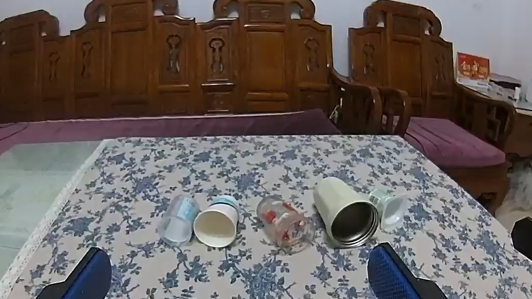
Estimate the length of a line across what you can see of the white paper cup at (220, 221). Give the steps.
Physical span ≈ 6.7 cm
Endpoints: (196, 217), (236, 224)
Span in the image = sqrt((236 - 196)^2 + (224 - 217)^2) = 41 px
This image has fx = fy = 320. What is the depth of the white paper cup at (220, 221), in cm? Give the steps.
Depth = focal length * physical span / span in the image = 320 * 6.7 / 41 = 52.3 cm
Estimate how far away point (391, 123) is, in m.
1.177
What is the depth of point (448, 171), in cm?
111.2
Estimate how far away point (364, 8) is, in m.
1.536
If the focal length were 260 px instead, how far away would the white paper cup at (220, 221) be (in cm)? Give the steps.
Depth = focal length * physical span / span in the image = 260 * 6.7 / 41 = 42.5 cm
